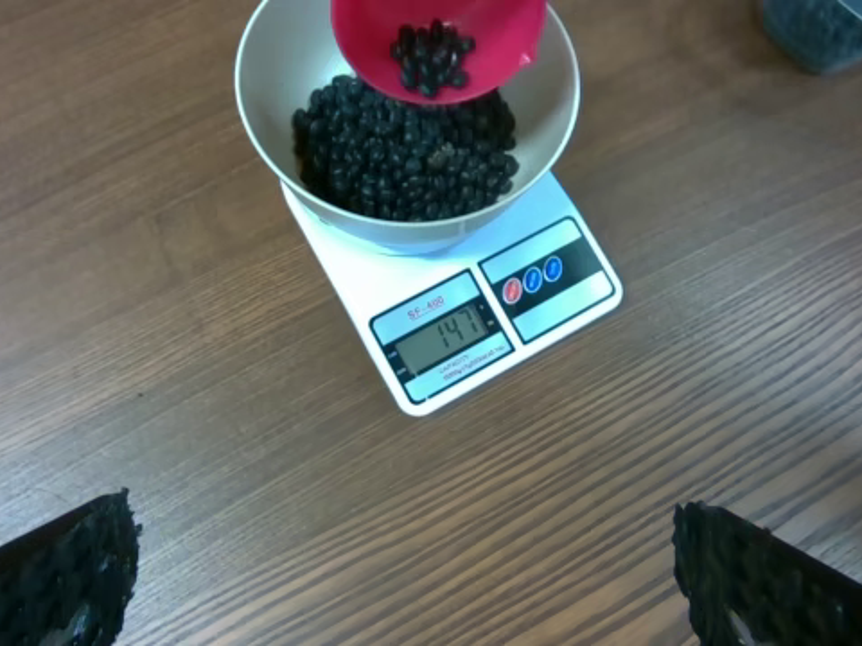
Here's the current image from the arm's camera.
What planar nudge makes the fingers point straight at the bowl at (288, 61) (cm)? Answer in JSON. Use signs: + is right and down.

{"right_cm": -7.2, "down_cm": -6.2}

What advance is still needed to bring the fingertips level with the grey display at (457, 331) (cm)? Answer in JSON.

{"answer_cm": 22.7}

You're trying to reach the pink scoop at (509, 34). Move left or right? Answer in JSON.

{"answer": "right"}

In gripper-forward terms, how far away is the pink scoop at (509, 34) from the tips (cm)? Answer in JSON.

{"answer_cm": 21.3}

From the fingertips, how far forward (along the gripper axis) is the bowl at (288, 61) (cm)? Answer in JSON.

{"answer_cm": 27.3}

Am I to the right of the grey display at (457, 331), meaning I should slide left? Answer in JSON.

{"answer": false}

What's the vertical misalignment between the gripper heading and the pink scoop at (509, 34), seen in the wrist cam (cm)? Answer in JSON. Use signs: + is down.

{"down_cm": -7.4}

